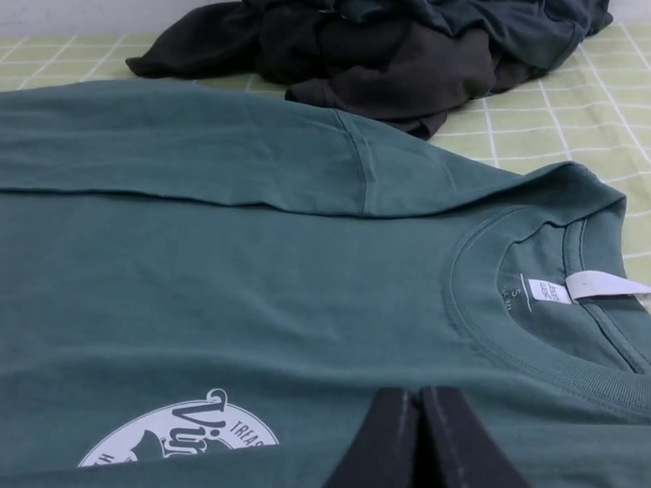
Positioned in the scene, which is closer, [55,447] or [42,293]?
[55,447]

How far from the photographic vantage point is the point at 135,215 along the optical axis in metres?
0.458

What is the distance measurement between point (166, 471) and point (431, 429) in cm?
22.7

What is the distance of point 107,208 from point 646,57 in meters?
0.454

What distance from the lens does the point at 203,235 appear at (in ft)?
1.448

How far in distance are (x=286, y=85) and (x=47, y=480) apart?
1.225 feet

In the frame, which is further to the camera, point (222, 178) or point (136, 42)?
point (136, 42)

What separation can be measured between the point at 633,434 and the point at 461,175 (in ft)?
0.697

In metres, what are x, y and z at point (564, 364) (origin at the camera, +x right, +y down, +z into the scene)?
(0.106, 0.054, 0.330)

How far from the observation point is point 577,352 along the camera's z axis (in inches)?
13.23

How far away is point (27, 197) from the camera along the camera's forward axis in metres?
0.480

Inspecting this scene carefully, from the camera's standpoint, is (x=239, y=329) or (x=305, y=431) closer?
(x=305, y=431)

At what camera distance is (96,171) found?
19.38 inches

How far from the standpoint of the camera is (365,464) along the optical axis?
0.295ft

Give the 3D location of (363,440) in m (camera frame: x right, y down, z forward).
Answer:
(0.005, 0.025, 0.096)

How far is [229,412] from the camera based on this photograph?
326 millimetres

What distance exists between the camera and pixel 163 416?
0.328 meters

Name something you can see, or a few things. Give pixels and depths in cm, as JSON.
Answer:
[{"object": "white label", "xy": [595, 287], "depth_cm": 37.1}]
